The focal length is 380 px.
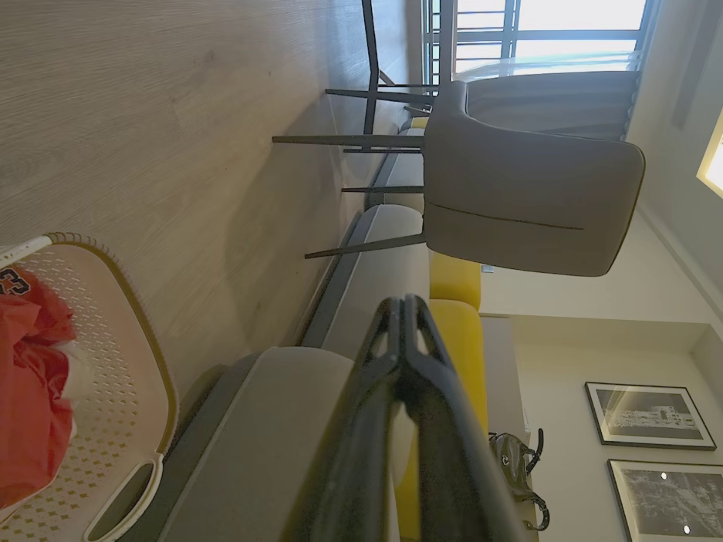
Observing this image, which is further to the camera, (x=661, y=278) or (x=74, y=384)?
(x=661, y=278)

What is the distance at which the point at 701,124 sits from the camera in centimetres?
244.2

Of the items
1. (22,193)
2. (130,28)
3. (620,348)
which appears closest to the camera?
(22,193)

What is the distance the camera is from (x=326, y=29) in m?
1.314

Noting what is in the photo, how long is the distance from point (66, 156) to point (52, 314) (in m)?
0.216

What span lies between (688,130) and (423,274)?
2.774 meters

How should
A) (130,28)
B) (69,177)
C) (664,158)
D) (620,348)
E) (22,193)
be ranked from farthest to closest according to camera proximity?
1. (664,158)
2. (620,348)
3. (130,28)
4. (69,177)
5. (22,193)

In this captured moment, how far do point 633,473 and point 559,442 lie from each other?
410 millimetres

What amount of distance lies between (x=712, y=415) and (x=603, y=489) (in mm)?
937

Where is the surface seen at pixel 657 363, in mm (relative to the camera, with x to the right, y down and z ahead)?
(2083, 664, 2404)

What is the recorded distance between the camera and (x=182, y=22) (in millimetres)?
686

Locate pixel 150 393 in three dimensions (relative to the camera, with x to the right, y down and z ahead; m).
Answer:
(-0.261, 0.152, 0.505)

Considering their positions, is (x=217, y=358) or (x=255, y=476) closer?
(x=255, y=476)

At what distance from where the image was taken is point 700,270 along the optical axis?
2504 millimetres

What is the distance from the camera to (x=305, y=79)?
3.926 ft

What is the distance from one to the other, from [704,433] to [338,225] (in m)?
2.506

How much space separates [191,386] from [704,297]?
323.0 cm

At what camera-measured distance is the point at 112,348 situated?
48.3 centimetres

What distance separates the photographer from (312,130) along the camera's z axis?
1268mm

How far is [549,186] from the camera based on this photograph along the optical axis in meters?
0.876

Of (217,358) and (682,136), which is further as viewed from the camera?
(682,136)

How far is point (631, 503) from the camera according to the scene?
1.808 metres

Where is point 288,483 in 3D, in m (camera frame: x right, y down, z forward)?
(-0.107, 0.317, 0.584)
